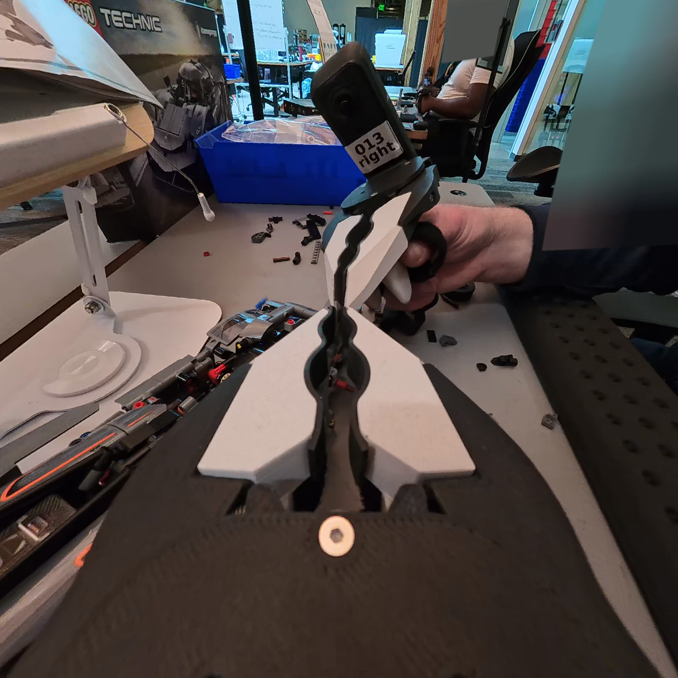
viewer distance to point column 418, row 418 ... 7.6 cm.
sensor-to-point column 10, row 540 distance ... 9.7 cm.
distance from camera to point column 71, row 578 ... 9.5 cm.
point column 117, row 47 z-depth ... 34.0 cm.
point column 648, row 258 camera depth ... 28.0 cm.
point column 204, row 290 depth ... 35.2 cm.
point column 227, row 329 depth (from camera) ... 23.6 cm.
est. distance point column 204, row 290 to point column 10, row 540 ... 29.1 cm.
